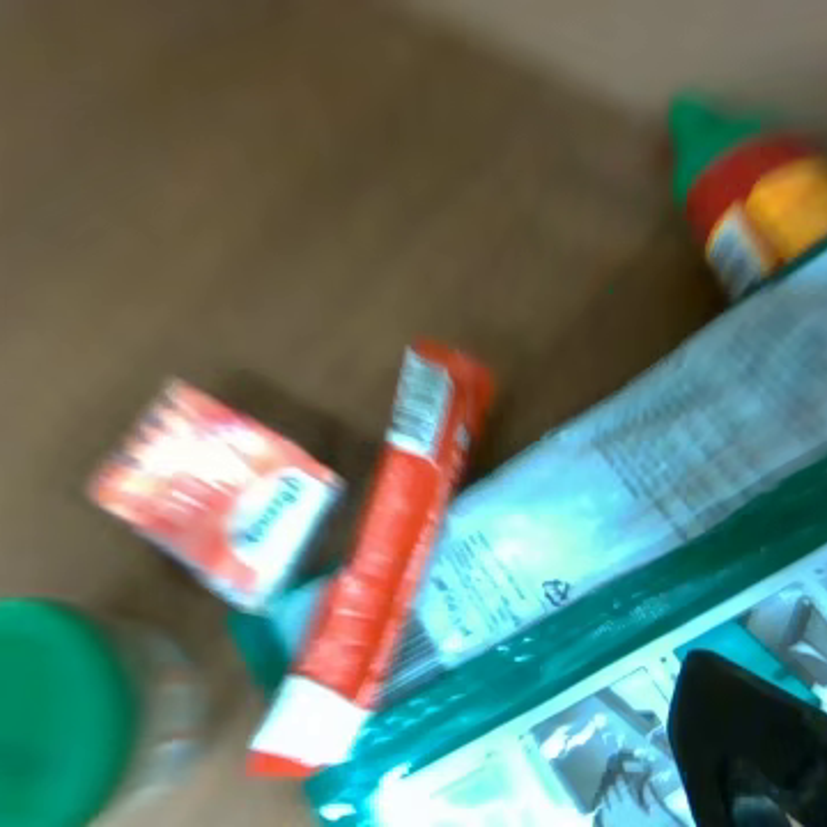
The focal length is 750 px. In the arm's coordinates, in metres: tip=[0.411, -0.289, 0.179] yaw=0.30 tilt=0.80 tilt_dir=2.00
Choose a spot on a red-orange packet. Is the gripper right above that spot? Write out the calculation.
Red-orange packet: pixel (327, 697)
Spot straight below the gripper: (369, 690)
Offset right in the image ≈ -0.011 m
Offset up in the image ≈ -0.002 m
Image right, in the arm's axes = (cos(yaw), sin(yaw)) = (cos(0.30), sin(0.30)) = (0.955, 0.296)
Image up, in the arm's axes = (-sin(yaw), cos(yaw)) = (-0.296, 0.955)
Move = offset right · image right + offset up · image up = -0.011 · (0.955, 0.296) + (-0.002) · (-0.296, 0.955) = (-0.010, -0.005) m
Goal = tip + move = (0.411, -0.289) + (-0.010, -0.005) = (0.401, -0.294) m
Distance to move = √((-0.010)² + (-0.005)²) = 0.011 m
Lined up (within 0.02 m)? 0.011 < 0.02, so yes
